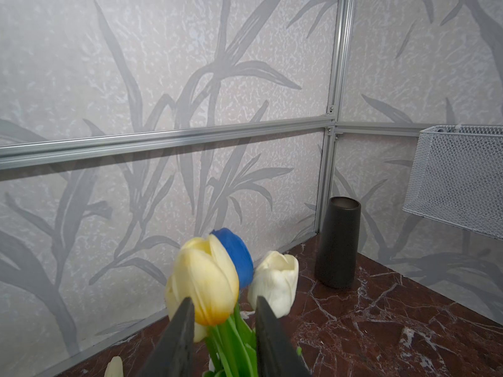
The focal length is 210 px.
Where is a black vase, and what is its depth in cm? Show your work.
Position in the image: (339, 232)
Endpoints: (332, 287), (343, 196)
Span in the image = sqrt((343 - 332)^2 + (287 - 196)^2) = 92 px
True span: about 22.1 cm
Depth = focal length * true span / span in the image = 210 * 22.1 / 92 = 50.4 cm
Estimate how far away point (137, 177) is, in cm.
43.7
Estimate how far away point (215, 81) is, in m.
0.477
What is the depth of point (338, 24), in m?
0.626
